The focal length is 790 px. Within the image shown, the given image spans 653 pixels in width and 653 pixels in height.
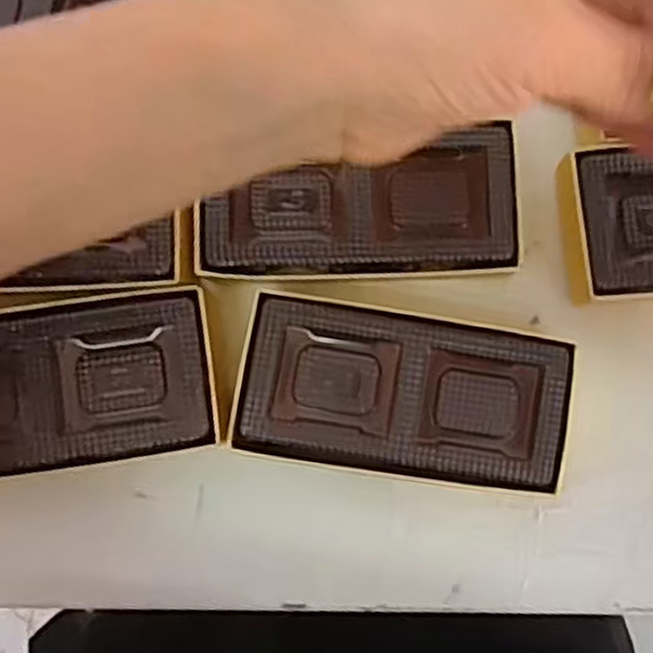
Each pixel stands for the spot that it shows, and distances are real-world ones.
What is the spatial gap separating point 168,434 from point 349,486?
0.070 m

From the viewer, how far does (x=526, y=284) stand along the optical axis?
302 mm

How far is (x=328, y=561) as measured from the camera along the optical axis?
11.81 inches

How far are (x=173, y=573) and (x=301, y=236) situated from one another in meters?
0.133

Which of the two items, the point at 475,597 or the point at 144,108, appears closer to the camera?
the point at 144,108

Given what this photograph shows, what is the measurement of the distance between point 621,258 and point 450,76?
0.128 m

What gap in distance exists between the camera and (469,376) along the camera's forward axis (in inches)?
10.87

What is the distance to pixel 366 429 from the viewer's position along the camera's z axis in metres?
0.278

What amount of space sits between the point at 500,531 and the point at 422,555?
3.1 centimetres

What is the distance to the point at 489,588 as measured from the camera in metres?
0.294

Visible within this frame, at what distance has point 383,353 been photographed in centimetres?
27.9

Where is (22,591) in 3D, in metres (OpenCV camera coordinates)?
(-0.110, 0.097, 0.311)

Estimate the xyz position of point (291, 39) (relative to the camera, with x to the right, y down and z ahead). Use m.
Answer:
(-0.007, -0.062, 0.171)

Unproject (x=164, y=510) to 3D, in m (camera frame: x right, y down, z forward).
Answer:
(-0.059, 0.068, 0.306)

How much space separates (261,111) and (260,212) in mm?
103

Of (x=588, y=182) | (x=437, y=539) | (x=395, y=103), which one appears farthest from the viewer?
(x=437, y=539)

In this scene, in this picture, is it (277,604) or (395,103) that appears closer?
(395,103)

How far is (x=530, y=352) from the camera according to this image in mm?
272

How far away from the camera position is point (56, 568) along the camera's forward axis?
311 mm

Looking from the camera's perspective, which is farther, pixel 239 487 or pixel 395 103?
pixel 239 487

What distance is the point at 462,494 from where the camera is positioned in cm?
29.9

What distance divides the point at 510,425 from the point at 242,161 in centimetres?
13.4

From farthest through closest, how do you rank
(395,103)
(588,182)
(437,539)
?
1. (437,539)
2. (588,182)
3. (395,103)
